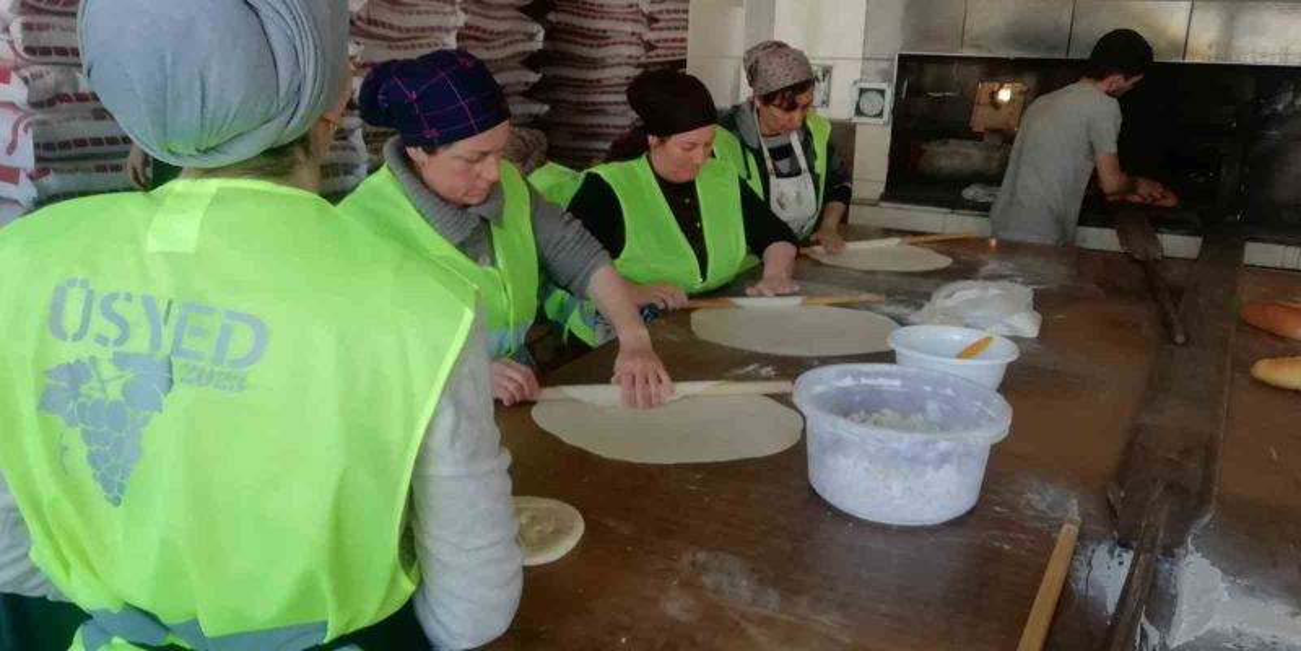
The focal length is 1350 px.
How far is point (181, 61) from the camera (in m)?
1.551
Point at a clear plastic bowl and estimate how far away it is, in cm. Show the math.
Pixel: (898, 453)
Opposite edges: (807, 427), (987, 453)
Size in pixels = sqrt((987 - 807)**2 + (453 - 427)**2) = 182 px
Physical size ~ 28.7 cm
Depth = focal length * physical size / size in pixels = 1350 * 28.7 / 182 = 212.9 cm
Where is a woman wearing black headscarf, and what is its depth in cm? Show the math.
Pixel: (680, 200)
Opposite edges: (628, 90), (755, 295)
Size in pixels = sqrt((755 - 628)**2 + (295 - 90)**2) = 241 px
Physical size ~ 64.1 cm
Depth = focal length * physical size / size in pixels = 1350 * 64.1 / 241 = 359.1 cm
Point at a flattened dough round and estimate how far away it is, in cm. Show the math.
Pixel: (677, 428)
Opposite edges: (534, 419), (800, 428)
Size in pixels = sqrt((800 - 534)**2 + (428 - 419)**2) = 266 px
Physical size ~ 48.9 cm
Depth = focal length * physical size / size in pixels = 1350 * 48.9 / 266 = 248.2 cm
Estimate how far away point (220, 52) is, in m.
1.552
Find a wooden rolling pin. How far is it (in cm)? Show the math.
Pixel: (678, 386)
Opposite edges: (539, 396), (792, 386)
Size in pixels = sqrt((792 - 539)**2 + (396 - 386)**2) = 253 px
Physical size ~ 50.1 cm
Depth = focal length * physical size / size in pixels = 1350 * 50.1 / 253 = 267.3 cm
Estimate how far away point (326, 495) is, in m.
1.625
